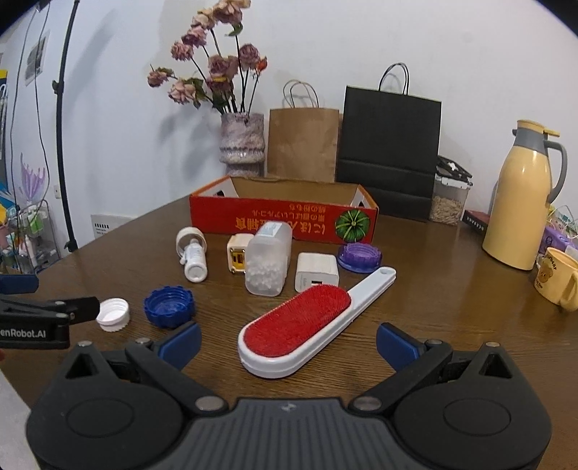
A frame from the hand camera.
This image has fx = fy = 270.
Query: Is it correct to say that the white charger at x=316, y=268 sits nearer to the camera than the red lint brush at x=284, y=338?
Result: no
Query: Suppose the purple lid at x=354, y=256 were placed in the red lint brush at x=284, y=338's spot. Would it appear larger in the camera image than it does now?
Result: yes
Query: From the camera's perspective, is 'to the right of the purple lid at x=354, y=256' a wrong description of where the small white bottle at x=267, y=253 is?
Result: yes
